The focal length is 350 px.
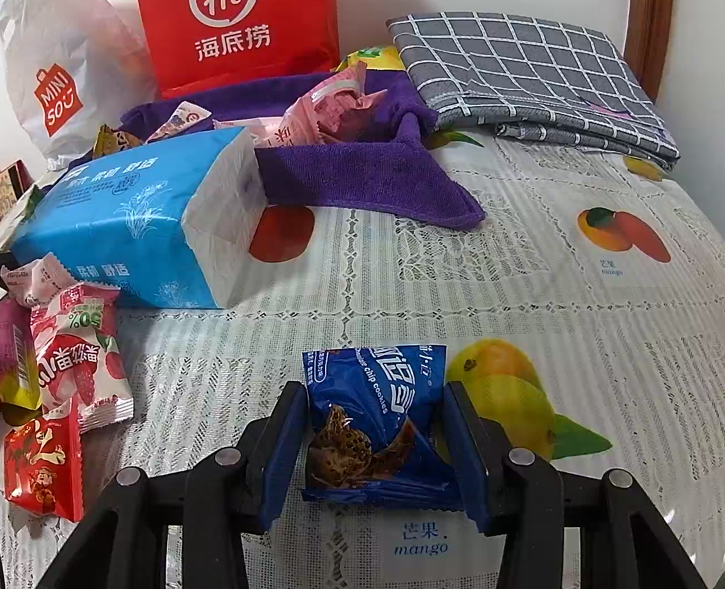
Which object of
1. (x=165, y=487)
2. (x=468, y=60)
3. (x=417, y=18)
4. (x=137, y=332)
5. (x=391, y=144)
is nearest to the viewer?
(x=165, y=487)

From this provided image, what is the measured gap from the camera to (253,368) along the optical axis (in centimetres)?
13.4

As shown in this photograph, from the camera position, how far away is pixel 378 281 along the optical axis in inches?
6.37

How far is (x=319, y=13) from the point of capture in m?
0.277

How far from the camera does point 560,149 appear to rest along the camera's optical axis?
264mm

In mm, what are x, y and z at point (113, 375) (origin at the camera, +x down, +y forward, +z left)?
(35, 120, 110)

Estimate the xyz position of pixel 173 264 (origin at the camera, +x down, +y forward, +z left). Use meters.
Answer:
(-0.013, 0.133, 0.081)

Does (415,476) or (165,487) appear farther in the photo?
(415,476)

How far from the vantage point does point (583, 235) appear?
7.06 inches

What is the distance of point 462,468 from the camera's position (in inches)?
3.09

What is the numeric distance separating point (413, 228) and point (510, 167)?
0.115 meters

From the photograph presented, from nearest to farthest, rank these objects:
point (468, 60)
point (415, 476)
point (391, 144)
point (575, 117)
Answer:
point (415, 476), point (391, 144), point (575, 117), point (468, 60)

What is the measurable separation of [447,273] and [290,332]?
7.9 cm

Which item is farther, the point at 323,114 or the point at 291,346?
the point at 323,114

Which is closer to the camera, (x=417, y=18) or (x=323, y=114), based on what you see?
(x=323, y=114)

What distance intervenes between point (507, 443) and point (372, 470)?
42 mm

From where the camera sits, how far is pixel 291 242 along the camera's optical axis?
18.3 cm

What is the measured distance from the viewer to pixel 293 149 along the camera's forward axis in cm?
18.3

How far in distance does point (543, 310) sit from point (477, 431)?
0.282 feet

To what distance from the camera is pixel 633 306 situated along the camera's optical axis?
0.142 m

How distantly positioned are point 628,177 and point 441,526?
323 mm

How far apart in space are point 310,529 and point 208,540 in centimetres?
5.4

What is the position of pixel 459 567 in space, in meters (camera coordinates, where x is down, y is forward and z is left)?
(0.084, 0.079, -0.029)
